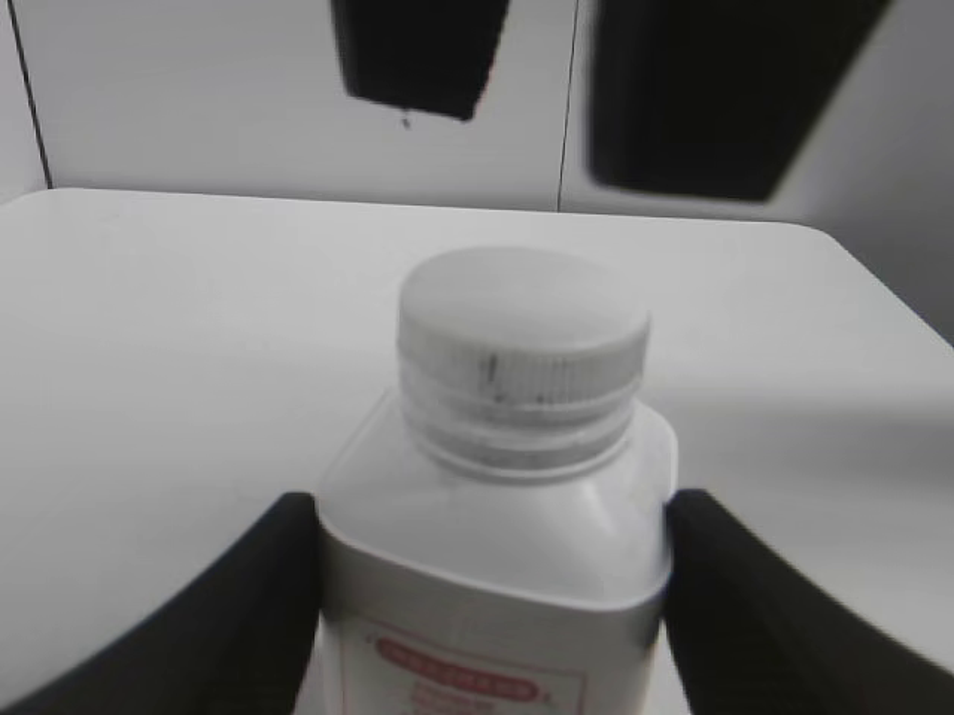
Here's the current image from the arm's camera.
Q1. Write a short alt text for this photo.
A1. White capped bottle between dark gripper fingers

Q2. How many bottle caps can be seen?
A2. One

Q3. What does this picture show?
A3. A white plastic bottle with a ribbed screw cap and a red-printed label sits between two blurry dark gripper fingers, with a plain white surface behind it.

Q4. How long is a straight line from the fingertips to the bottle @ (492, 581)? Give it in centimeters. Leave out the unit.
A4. 2.8

